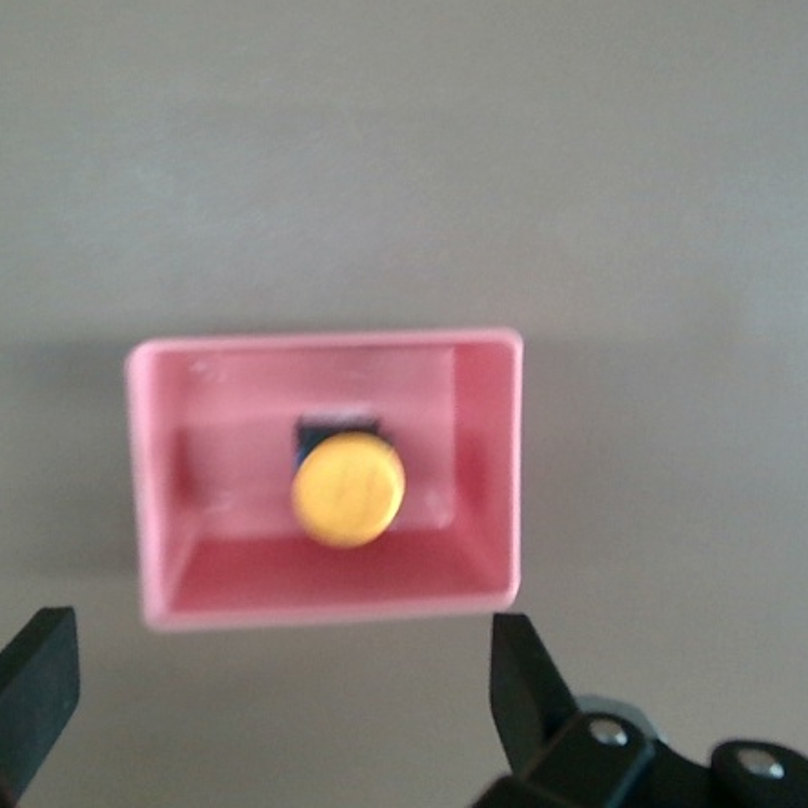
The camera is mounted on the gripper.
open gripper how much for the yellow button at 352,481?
4.0 cm
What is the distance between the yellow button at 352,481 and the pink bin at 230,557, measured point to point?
9.3 cm
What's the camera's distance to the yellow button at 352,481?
25.7 cm
